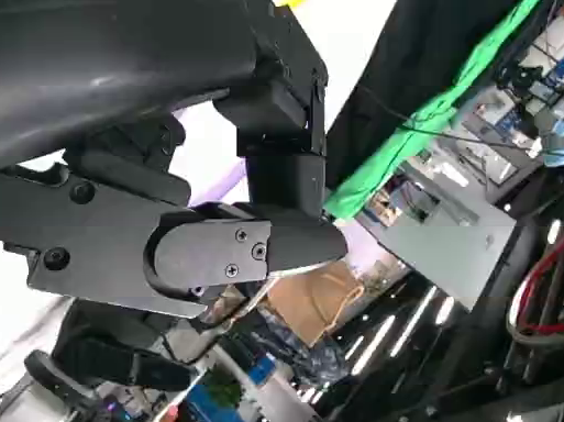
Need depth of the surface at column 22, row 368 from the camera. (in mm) roughly 410 millimeters
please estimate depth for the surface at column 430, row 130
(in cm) roughly 110.3 centimeters
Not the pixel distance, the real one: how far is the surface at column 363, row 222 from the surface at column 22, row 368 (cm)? roughly 555.1 centimeters
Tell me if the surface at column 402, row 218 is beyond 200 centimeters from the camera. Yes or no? no
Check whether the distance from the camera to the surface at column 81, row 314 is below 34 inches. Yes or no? yes
